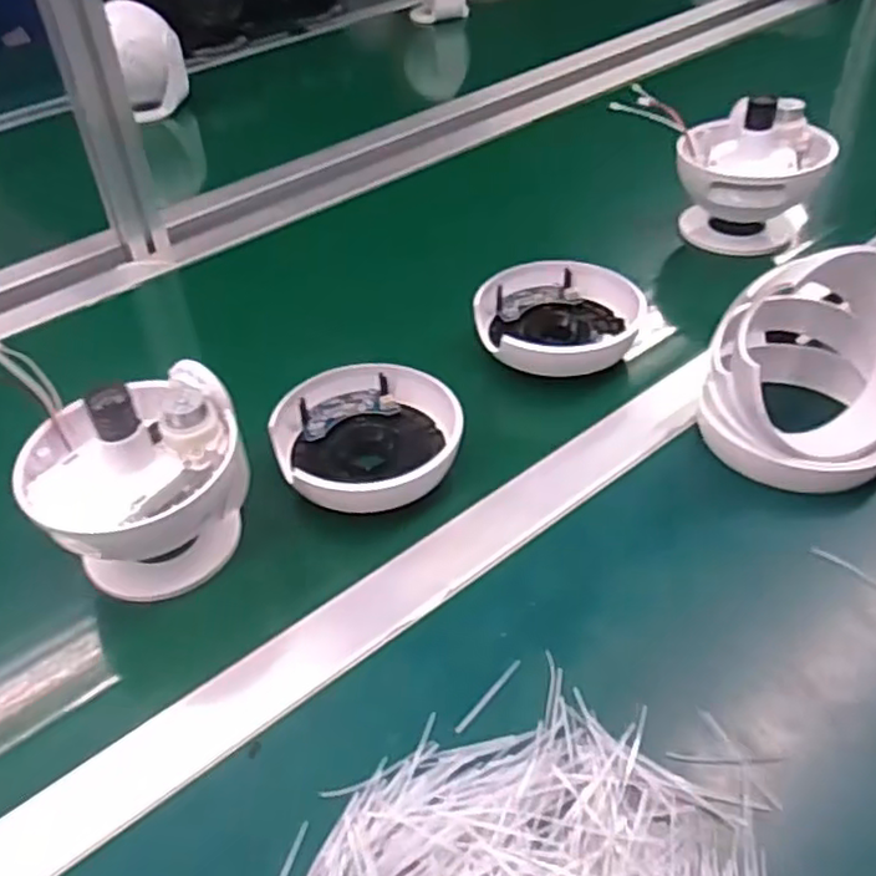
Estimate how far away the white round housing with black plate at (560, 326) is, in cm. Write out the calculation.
Edge pixels: (472, 310), (647, 310)
Physical size ≈ 13.1 cm
Apparent size = 647 - 472 = 175 px
Focal length ≈ 790 px
Depth = focal length · physical size / apparent size = 790 · 13.1 / 175 = 59.1 cm
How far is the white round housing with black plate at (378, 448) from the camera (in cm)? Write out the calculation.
Edge pixels: (267, 429), (464, 429)
Physical size ≈ 12.7 cm
Apparent size = 464 - 267 = 197 px
Depth = focal length · physical size / apparent size = 790 · 12.7 / 197 = 50.9 cm
